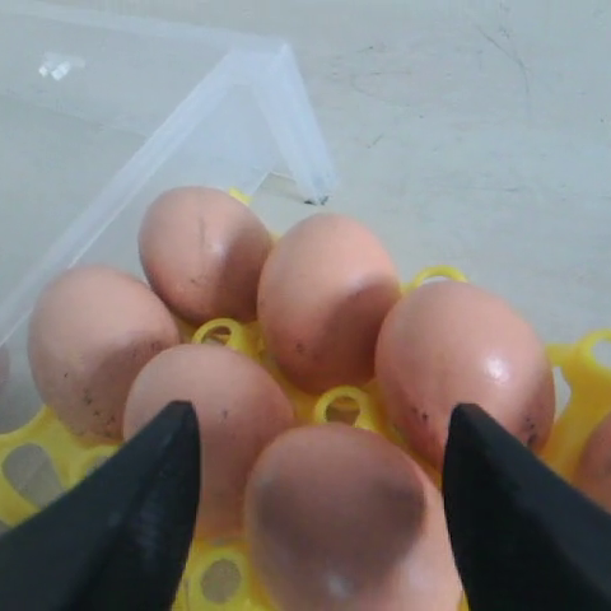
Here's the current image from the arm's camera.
left/right shift for the speckled brown egg at (205, 245) - Left 3.6 cm
distance from camera to the speckled brown egg at (205, 245) - 19.2 cm
Up/down to aim the fingers at the speckled brown egg at (205, 245) (camera frame) - Up
